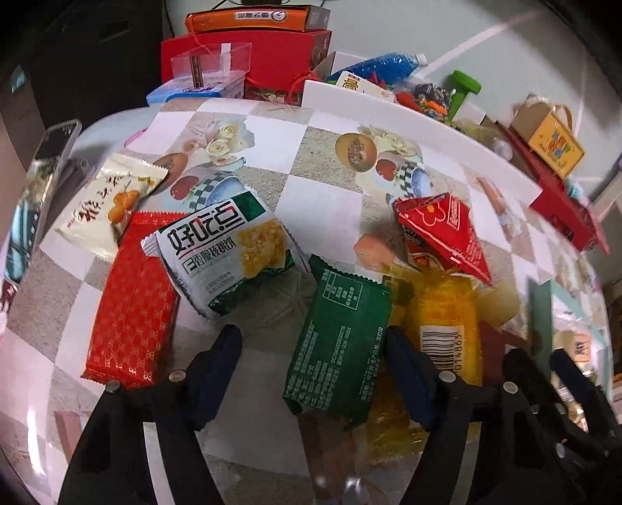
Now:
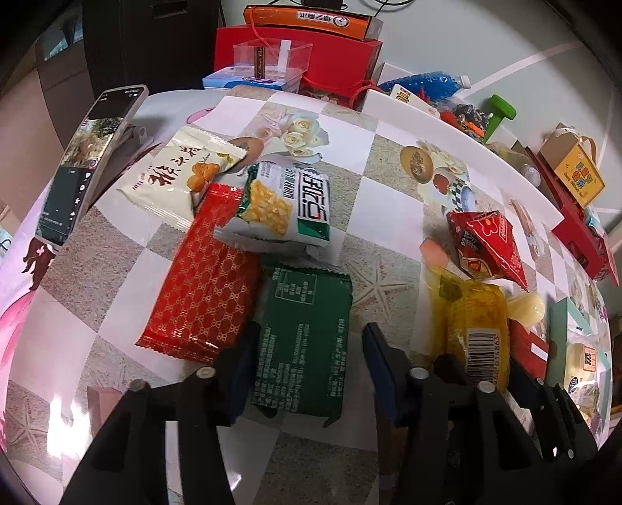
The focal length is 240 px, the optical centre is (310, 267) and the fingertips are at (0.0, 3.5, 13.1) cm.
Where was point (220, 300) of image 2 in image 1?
[137, 327]
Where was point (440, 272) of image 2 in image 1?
[382, 272]
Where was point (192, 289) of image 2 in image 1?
[115, 320]
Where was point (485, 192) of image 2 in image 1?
[443, 172]
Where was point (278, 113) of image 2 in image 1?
[206, 122]
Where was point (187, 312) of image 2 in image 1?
[112, 342]
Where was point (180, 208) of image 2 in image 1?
[105, 241]
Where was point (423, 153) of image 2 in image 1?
[365, 138]
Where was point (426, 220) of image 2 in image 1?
[365, 214]
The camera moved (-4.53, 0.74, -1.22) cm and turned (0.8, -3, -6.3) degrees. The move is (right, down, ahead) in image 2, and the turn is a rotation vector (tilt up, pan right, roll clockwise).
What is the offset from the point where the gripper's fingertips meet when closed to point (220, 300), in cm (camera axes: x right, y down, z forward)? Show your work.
In image 1: (137, 327)
Lens distortion: too large to triangulate
Depth by eye ≈ 12.0 cm
Right of the camera ≈ -4.8 cm
Down from the camera ≈ 1.8 cm
Offset = (right, down, depth) - fingertips = (-4.8, 1.8, 12.0) - (0.0, 3.5, 13.1) = (-4.8, -1.7, -1.1) cm
Between the fingers? no
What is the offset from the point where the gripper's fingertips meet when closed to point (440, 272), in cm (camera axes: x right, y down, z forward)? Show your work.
In image 1: (382, 272)
Lens distortion: too large to triangulate
Depth by eye ≈ 16.6 cm
Right of the camera ≈ 10.1 cm
Down from the camera ≈ 0.4 cm
Offset = (right, down, depth) - fingertips = (10.1, 0.4, 16.6) - (0.0, 3.5, 13.1) = (10.1, -3.1, 3.5) cm
Between the fingers? no
